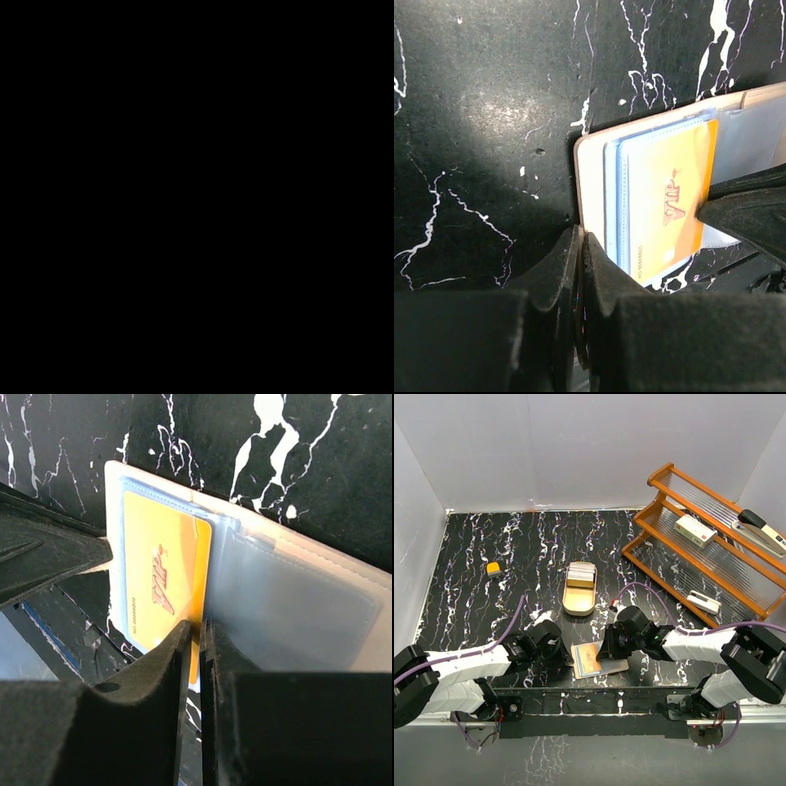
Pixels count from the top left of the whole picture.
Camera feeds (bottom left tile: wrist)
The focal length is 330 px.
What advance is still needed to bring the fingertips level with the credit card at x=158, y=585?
Still 0.021 metres.
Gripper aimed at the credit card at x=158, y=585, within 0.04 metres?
yes
